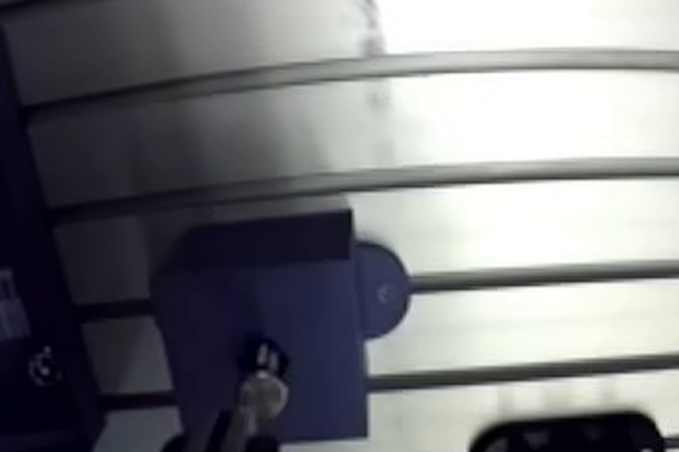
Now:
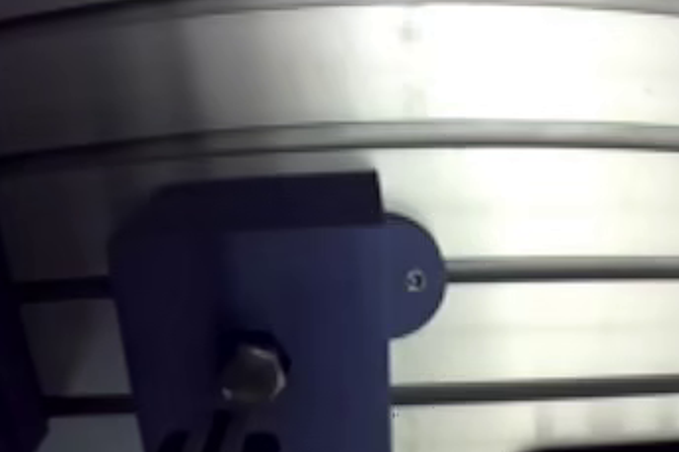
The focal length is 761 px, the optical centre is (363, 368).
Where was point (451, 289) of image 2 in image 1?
[415, 298]
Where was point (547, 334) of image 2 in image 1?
[501, 330]
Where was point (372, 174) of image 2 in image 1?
[347, 212]
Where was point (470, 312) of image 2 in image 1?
[434, 315]
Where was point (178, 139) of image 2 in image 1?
[200, 190]
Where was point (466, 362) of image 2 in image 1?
[434, 354]
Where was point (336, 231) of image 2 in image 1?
[318, 269]
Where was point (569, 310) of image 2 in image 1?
[518, 310]
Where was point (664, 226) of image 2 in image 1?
[592, 238]
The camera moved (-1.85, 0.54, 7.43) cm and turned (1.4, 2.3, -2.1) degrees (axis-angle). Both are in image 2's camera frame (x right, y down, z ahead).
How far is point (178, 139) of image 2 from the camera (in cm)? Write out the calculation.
Match in image 1: (200, 190)
Lens distortion: too large to triangulate
Estimated depth: about 25.0 cm
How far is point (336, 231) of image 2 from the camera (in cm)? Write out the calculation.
Match in image 1: (318, 269)
Lens distortion: small
Corrected for the turn = (318, 269) rotated by (-1.4, -2.3, 2.1) degrees = (291, 285)
Shift in y = 285 - 231 = 54 px
Pixels from centre = 285 - 368 = -83 px
Depth = (focal length * move down - pixels from centre * move ahead) / shift = (761 * 0.54 - (-83) * 7.43) / 54 = (410.94 - (-616.69)) / 54 = 1027.63 / 54 = 19.0 cm
